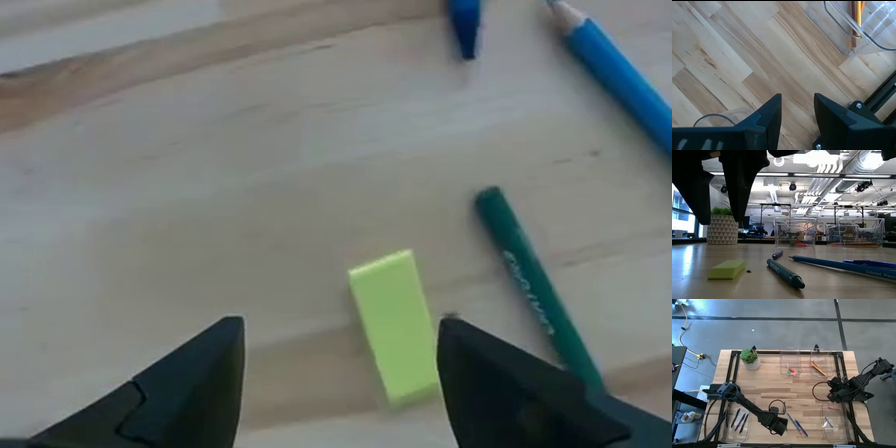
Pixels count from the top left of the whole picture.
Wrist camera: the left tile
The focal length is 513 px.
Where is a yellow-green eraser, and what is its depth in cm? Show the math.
Position in the image: (394, 329)
Edges: (366, 338), (433, 319)
Size in pixels = sqrt((433 - 366)^2 + (338 - 319)^2) = 70 px
True size ≈ 2.2 cm
Distance from the camera = focal length * true size / size in pixels = 513 * 2.2 / 70 = 16.1 cm
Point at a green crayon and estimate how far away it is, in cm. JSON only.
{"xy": [537, 288], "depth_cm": 15.7}
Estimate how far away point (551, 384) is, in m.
0.07
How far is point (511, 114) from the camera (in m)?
0.15
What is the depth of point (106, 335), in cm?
15.5
